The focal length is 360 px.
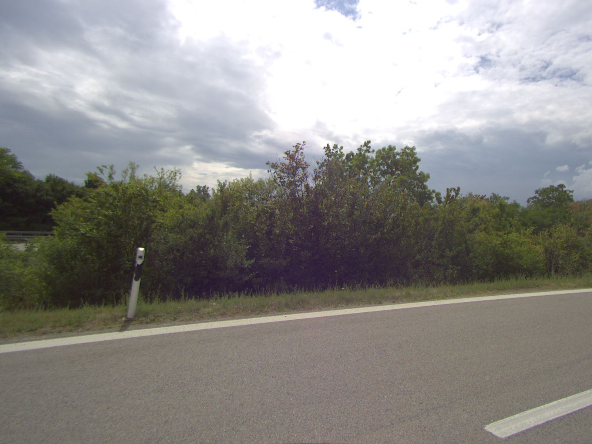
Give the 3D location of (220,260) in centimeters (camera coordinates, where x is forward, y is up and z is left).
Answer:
(1134, -113, 231)

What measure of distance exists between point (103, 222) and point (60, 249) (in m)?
1.99

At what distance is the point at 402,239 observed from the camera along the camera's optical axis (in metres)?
14.1

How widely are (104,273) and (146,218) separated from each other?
82.6 inches

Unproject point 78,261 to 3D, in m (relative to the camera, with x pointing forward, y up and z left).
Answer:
(10.11, -1.03, 5.85)

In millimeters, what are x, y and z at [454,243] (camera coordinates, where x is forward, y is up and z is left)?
(15642, -917, -6951)

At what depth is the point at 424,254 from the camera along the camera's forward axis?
15969 mm

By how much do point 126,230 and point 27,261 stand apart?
13.3 feet

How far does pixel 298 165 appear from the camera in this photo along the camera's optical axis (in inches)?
505

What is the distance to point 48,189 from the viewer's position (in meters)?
56.5

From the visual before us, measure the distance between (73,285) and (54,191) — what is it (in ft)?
180

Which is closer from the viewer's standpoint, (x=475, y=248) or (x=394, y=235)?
(x=394, y=235)

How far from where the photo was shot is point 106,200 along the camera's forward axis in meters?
11.9

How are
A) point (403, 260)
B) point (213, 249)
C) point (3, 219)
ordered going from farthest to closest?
point (3, 219) → point (403, 260) → point (213, 249)

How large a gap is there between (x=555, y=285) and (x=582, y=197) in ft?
197

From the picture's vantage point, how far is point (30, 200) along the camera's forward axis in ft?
175

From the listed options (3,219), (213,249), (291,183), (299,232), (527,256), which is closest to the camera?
(213,249)

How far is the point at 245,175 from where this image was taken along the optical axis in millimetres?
17008

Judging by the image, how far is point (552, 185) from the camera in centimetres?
6529

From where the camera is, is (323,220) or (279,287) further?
(323,220)

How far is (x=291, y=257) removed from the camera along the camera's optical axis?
1253cm

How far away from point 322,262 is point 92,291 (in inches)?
277
